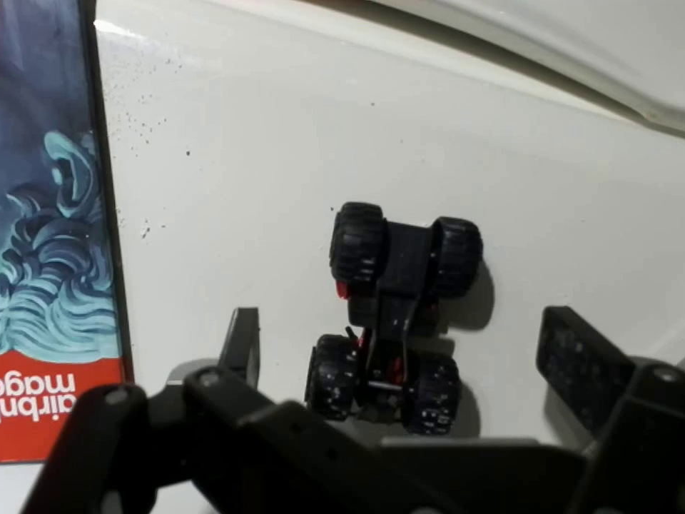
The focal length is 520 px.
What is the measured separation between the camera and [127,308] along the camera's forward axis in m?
0.226

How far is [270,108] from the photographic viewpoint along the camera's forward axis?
21.9cm

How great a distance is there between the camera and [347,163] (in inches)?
8.81

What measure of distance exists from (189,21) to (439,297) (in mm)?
151

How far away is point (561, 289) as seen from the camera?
238 mm

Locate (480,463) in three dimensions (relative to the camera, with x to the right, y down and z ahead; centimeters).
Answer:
(2.4, 3.6, 9.3)

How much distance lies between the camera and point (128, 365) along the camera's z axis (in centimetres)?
22.8

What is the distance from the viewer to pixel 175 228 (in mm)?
222

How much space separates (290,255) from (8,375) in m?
0.132

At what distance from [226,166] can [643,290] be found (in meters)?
0.190

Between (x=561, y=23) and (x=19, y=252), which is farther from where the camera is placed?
(x=561, y=23)

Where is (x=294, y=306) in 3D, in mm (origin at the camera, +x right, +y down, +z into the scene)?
(-22, 22, 230)

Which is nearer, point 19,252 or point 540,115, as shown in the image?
point 19,252

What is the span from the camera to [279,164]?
0.728 ft

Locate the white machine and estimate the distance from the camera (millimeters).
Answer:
[243, 163], 221 millimeters

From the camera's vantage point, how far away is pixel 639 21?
0.243 meters

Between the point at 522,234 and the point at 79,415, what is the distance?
19.2 cm

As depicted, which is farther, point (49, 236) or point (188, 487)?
point (188, 487)

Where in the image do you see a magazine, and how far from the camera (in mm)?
[15,213], 208 mm
